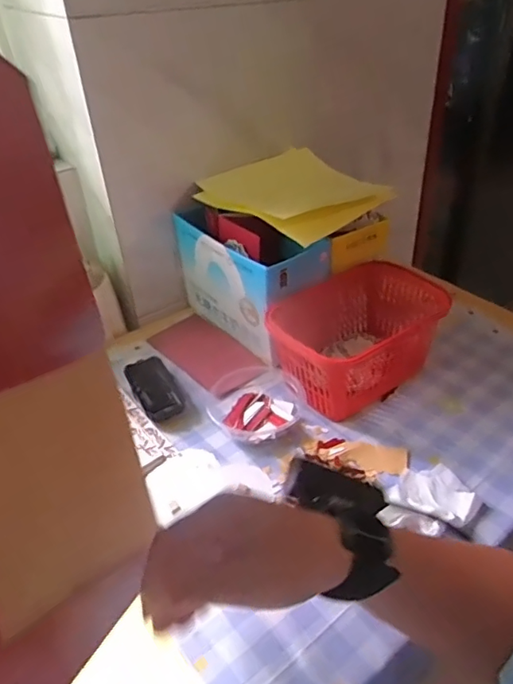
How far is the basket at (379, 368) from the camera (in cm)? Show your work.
Endpoints: (284, 373), (448, 292)
True size ≈ 24.2 cm
Size in the image = √((448 - 284)² + (373 - 292)²) = 183 px
Focal length ≈ 540 px
Distance = focal length · true size / size in the image = 540 · 24.2 / 183 = 71.4 cm
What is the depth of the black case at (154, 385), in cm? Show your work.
Endpoints: (140, 359), (171, 418)
True size ≈ 8.6 cm
Size in the image = √((171 - 140)² + (418 - 359)²) = 67 px
Distance = focal length · true size / size in the image = 540 · 8.6 / 67 = 69.3 cm
